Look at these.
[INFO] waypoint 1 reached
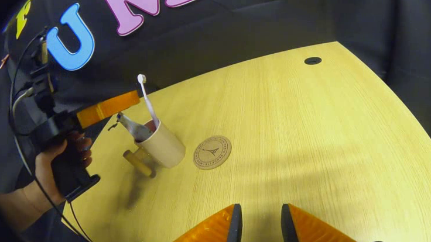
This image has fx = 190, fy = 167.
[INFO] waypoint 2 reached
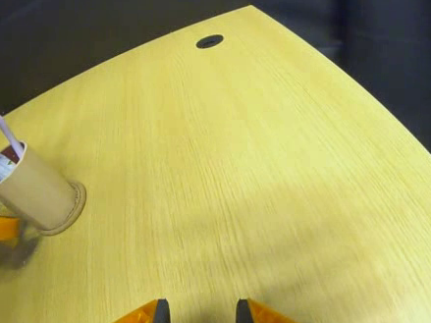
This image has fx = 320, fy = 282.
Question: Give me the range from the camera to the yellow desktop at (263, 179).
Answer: 310 millimetres.

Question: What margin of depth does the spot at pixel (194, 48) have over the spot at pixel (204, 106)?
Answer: 135 millimetres.

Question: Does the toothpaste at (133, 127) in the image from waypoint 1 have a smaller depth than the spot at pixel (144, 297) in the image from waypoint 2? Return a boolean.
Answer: False

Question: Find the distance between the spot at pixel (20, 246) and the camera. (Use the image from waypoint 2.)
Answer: 351 millimetres.

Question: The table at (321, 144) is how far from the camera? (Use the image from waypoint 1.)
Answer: 283 millimetres.

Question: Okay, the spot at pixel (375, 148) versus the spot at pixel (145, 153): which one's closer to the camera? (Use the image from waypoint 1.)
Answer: The spot at pixel (375, 148).

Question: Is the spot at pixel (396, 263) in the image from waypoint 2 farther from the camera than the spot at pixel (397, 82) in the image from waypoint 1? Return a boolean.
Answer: False

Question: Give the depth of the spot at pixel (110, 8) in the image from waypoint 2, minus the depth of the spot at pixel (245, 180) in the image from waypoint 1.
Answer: 257 millimetres.

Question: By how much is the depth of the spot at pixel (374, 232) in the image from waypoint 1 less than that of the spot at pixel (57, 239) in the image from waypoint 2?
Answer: 212 millimetres.

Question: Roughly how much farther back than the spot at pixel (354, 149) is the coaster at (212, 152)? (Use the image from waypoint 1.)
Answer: 157 millimetres.

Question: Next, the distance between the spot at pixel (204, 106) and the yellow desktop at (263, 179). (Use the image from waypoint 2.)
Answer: 168 millimetres.

